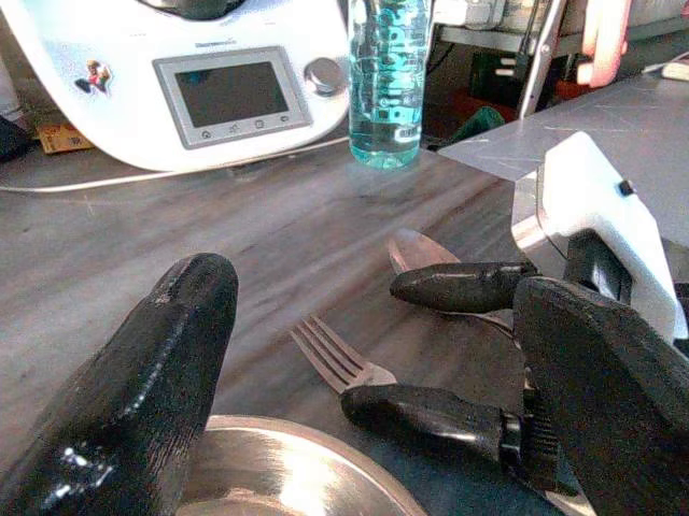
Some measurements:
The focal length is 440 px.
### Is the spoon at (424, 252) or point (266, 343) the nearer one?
Point (266, 343)

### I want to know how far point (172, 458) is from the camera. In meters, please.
0.067 m

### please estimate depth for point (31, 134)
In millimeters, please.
457 mm

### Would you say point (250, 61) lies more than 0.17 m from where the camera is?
Yes

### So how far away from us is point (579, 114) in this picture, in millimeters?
567 mm

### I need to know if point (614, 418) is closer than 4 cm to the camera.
No

